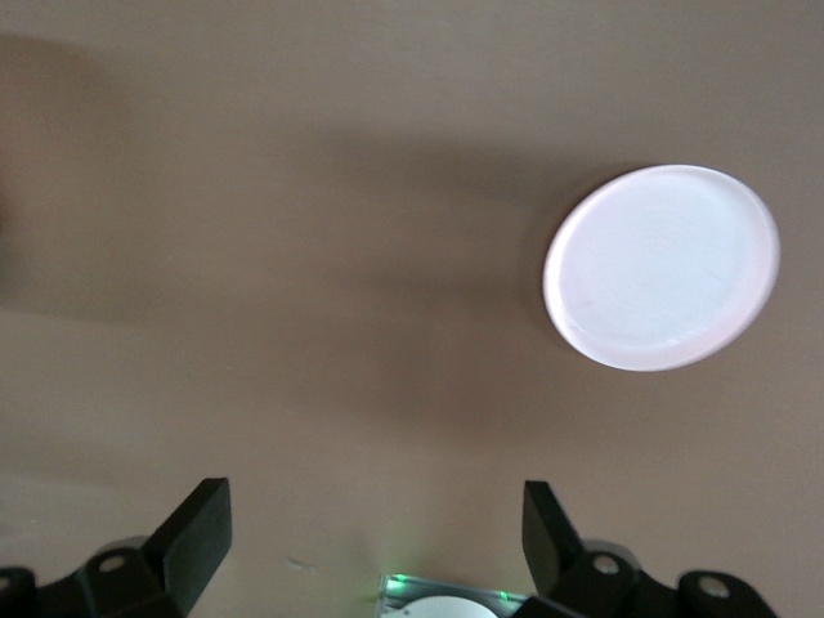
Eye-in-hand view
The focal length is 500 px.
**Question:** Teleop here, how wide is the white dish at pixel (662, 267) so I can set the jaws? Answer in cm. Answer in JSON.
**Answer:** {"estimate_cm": 18.8}

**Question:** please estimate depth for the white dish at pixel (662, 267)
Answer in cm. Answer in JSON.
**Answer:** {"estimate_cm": 43.3}

